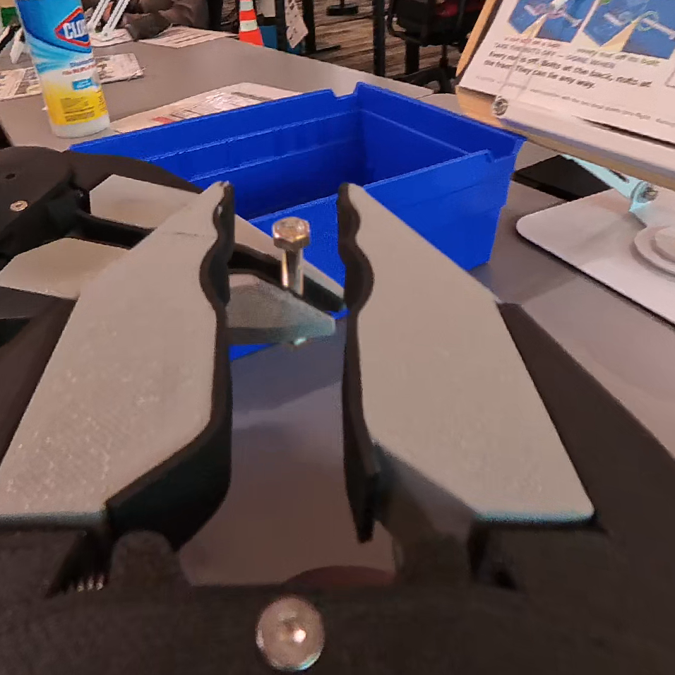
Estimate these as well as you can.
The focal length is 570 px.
Depth-wise, of the surface at (443, 462) and the surface at (658, 279), the nearer is the surface at (443, 462).
The surface at (335, 410) is at a depth of 339 millimetres.
The estimated depth of the surface at (555, 129) from the camera is 349 millimetres.
Relative to the camera, the surface at (380, 326) sits at a depth of 92 millimetres.
